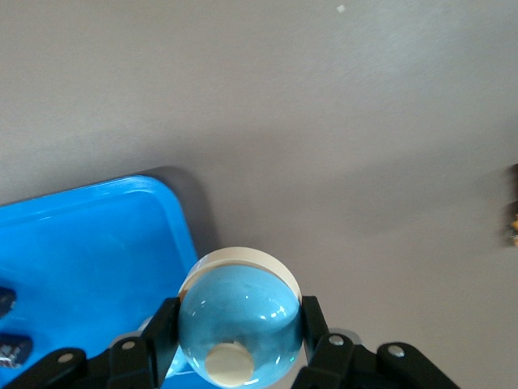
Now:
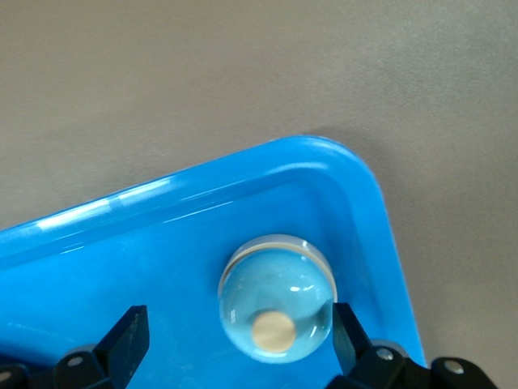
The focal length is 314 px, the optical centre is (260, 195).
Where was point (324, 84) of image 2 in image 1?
[164, 141]
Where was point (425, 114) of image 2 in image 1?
[219, 162]
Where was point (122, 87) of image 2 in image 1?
[51, 131]
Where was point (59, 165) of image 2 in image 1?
[13, 172]
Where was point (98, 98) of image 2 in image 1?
[36, 136]
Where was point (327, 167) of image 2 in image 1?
[152, 191]
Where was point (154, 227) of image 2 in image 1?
[72, 212]
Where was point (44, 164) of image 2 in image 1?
[3, 171]
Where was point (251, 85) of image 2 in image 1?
[125, 137]
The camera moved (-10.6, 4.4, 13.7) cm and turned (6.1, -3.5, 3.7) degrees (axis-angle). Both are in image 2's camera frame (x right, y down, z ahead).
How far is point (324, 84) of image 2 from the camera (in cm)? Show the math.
Same point in image 1: (164, 141)
Lens distortion: small
Corrected for the turn = (164, 141) rotated by (-6.1, 3.5, -3.7) degrees = (183, 181)
Shift in x = 183 - 324 = -141 px
Pixels from centre = 183 - 260 = -77 px
Depth = (focal length * move right - pixels from centre * move ahead) / shift = (314 * (-10.6) - (-77) * 13.7) / (-141) = (-3328.4 - (-1054.9)) / (-141) = -2273.5 / (-141) = 16.1 cm
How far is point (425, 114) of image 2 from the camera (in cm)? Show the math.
Same point in image 1: (219, 162)
Lens distortion: small
Corrected for the turn = (219, 162) rotated by (-6.1, 3.5, -3.7) degrees = (238, 198)
Shift in x = 238 - 425 = -187 px
Pixels from centre = 238 - 260 = -22 px
Depth = (focal length * move right - pixels from centre * move ahead) / shift = (314 * (-10.6) - (-22) * 13.7) / (-187) = (-3328.4 - (-301.4)) / (-187) = -3027 / (-187) = 16.2 cm
